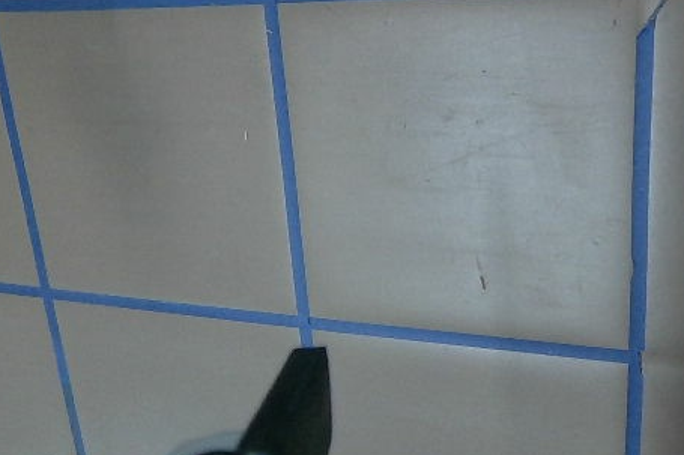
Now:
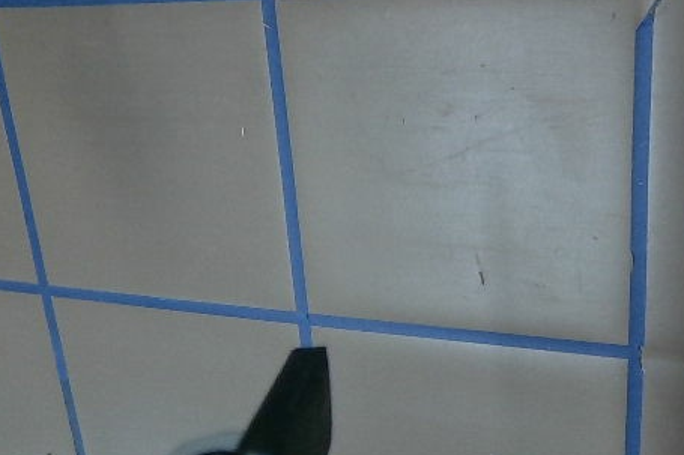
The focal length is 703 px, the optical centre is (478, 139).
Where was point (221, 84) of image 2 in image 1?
[224, 89]
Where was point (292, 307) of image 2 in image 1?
[293, 310]
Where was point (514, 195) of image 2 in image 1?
[516, 200]
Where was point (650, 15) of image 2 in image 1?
[651, 22]
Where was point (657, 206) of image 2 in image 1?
[658, 211]
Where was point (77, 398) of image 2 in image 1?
[78, 401]
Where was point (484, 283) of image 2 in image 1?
[485, 287]
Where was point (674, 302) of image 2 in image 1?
[674, 307]
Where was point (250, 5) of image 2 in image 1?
[252, 10]
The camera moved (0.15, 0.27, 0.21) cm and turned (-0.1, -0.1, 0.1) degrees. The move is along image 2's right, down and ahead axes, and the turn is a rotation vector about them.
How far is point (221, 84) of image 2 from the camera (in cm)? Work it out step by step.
Same point in image 1: (224, 89)
Lens distortion: small
Corrected for the turn = (224, 89) rotated by (0.1, 0.1, -0.1) degrees = (225, 88)
Shift in x = 225 - 221 = 4 px, too small to triangulate
Estimated depth: about 47.9 cm
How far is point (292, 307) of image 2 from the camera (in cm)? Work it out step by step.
Same point in image 1: (293, 310)
Lens distortion: small
Corrected for the turn = (293, 310) rotated by (0.1, 0.1, -0.1) degrees = (295, 309)
Shift in x = 295 - 292 = 3 px, too small to triangulate
Estimated depth: about 51.4 cm
